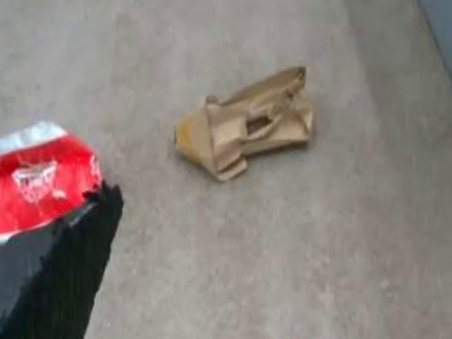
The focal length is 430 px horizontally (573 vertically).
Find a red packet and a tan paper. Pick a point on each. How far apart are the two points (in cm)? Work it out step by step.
Red packet: pixel (33, 180), depth ≈ 50.0 cm
Tan paper: pixel (249, 124), depth ≈ 52.8 cm
Difference across the image ≈ 25.7 cm
Depth difference = 52.8 - 50.0 = 2.8 cm
Distance = √(difference across the image² + depth difference²) = √(25.7² + 2.8²) = 25.9 cm
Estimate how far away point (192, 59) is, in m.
0.665
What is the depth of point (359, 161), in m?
0.528
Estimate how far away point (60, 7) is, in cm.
78.2
